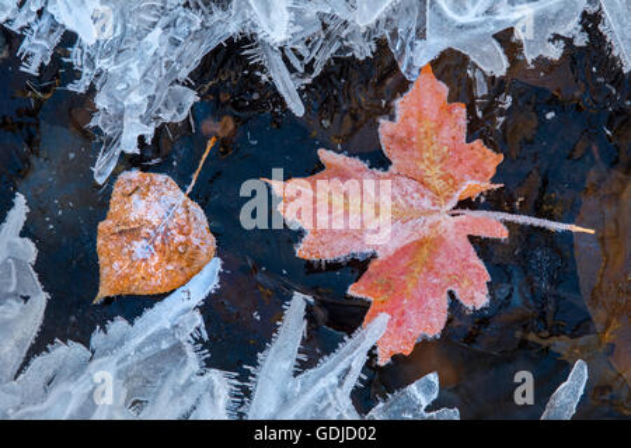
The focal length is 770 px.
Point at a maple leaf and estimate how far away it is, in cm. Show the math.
Position in the image: (412, 214)
Opposite edges: (384, 363), (426, 68)
Size in the image = √((426 - 384)² + (363 - 68)²) = 298 px
Actual size ≈ 8.0 cm
Depth = focal length × actual size / size in the image = 770 × 8.0 / 298 = 20.7 cm
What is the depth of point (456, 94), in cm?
21.0
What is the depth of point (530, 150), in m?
0.21
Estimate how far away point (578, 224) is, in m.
0.21
